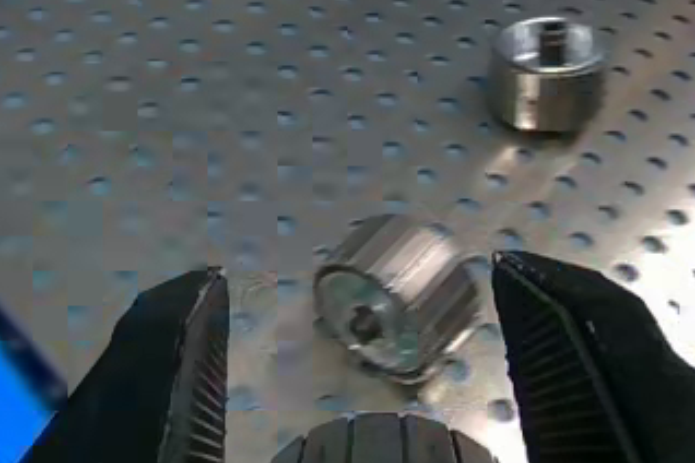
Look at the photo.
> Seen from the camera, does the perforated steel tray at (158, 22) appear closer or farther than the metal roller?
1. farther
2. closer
1. farther
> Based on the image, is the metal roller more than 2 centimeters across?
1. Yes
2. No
1. Yes
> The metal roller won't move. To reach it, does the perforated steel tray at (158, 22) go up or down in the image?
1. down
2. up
1. down
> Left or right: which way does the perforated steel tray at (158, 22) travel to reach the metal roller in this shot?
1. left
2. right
2. right
